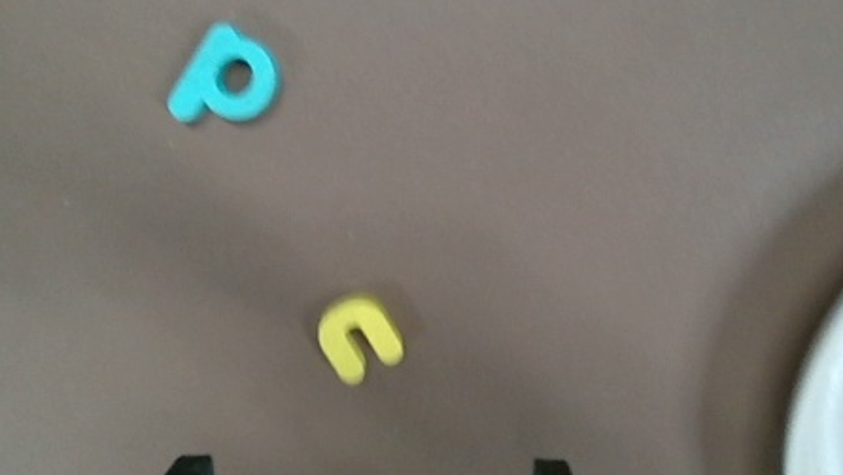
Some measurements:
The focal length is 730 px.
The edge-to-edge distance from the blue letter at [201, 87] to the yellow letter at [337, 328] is 63 mm.
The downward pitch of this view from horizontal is 76°.
